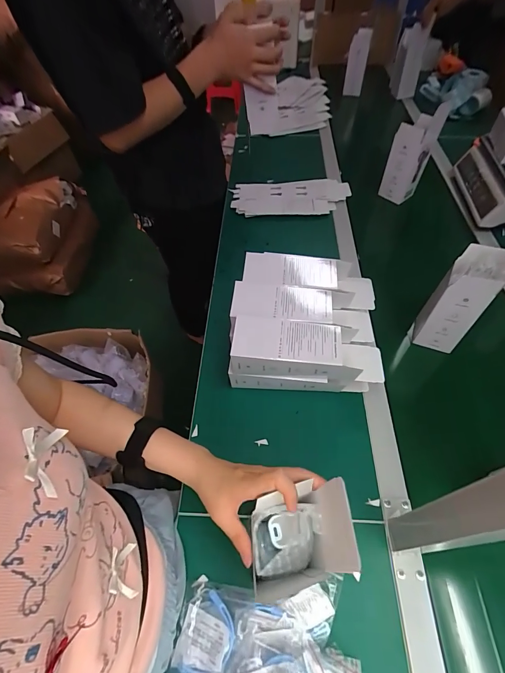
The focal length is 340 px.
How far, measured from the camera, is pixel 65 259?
5.883ft

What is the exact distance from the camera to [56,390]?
0.381m

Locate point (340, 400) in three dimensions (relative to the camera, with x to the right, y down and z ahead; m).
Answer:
(0.151, 0.111, 0.579)

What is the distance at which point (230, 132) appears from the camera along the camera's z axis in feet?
7.967

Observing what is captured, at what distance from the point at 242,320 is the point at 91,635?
0.385 metres

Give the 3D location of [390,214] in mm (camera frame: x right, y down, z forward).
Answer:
(417, -368, 1015)

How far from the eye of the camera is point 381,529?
0.476 m

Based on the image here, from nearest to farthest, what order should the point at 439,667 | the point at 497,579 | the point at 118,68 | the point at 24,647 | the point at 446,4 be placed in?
1. the point at 24,647
2. the point at 439,667
3. the point at 118,68
4. the point at 497,579
5. the point at 446,4

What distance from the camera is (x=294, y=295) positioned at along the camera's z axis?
552 millimetres

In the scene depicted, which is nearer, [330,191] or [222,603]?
[222,603]

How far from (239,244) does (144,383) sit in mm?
498

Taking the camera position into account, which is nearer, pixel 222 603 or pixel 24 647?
pixel 24 647

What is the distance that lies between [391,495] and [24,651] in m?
0.466

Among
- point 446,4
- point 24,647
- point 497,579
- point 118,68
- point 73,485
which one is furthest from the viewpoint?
point 446,4

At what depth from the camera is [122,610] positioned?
282 mm

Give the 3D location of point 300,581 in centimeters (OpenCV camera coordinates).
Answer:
(6.2, 31.5, 43.4)

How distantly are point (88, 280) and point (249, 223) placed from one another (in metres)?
1.301

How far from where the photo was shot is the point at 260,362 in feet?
1.634

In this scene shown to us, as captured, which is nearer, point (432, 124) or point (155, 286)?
point (432, 124)

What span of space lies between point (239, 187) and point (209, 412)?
683 millimetres

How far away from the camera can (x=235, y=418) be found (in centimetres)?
57.1

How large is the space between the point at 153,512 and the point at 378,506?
32.2 centimetres

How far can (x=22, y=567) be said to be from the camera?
0.186 metres
